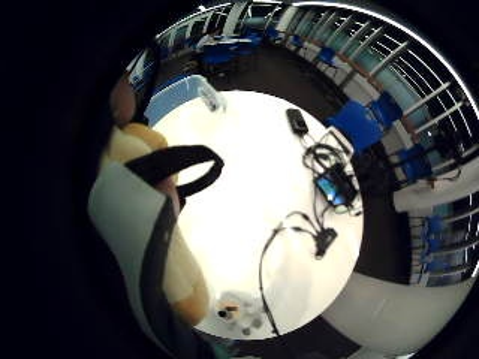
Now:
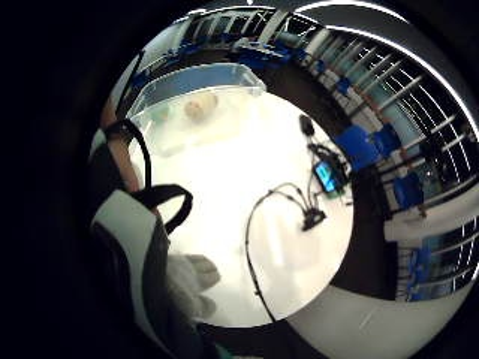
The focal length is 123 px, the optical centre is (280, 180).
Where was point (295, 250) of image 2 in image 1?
[308, 275]
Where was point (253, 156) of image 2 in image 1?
[241, 192]
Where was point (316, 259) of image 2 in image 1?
[330, 275]
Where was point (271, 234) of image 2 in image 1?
[282, 269]
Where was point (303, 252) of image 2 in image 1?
[316, 274]
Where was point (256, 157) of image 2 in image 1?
[245, 193]
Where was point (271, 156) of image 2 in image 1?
[262, 184]
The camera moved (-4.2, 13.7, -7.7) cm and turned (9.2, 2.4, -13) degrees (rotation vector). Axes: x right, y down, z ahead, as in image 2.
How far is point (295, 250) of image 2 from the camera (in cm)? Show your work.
Match in image 1: (308, 275)
Lens distortion: too large to triangulate
Depth by eye ~ 32.2 cm
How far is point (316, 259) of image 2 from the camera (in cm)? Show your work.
Match in image 1: (330, 275)
Lens distortion: too large to triangulate
Depth by eye ~ 33.0 cm
